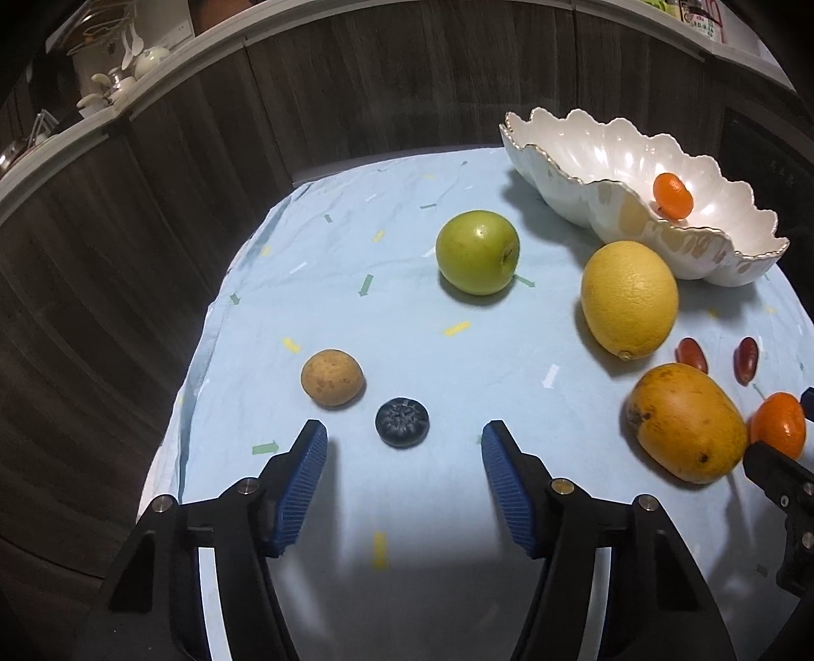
> Does the blueberry @ (402, 422) stretch wider than 42 mm?
no
> Calculate the distance from the blueberry @ (402, 422) to the lemon @ (630, 299). Reply in plain English.
That's roughly 113 mm.
